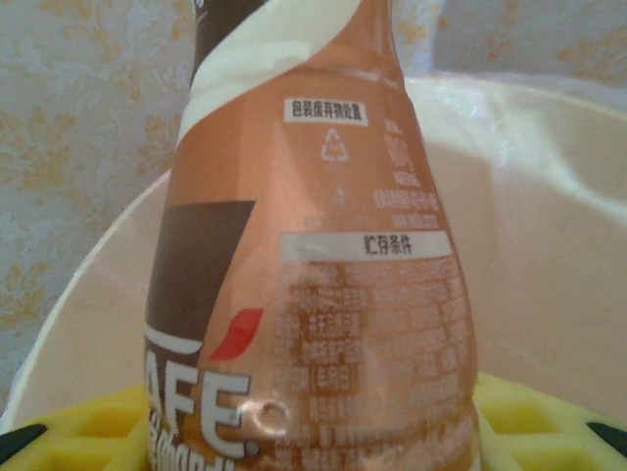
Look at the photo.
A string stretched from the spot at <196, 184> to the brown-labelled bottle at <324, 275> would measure 2.7 cm.
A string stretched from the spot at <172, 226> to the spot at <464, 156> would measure 17.1 cm.
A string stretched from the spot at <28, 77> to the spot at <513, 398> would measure 23.9 cm.
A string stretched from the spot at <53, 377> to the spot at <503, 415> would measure 14.2 cm.
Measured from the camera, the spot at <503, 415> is 7.0 cm away.
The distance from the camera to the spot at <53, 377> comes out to 13.4 cm.
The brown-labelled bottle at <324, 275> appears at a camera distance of 5.6 cm.
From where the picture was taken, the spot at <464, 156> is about 19.6 cm away.
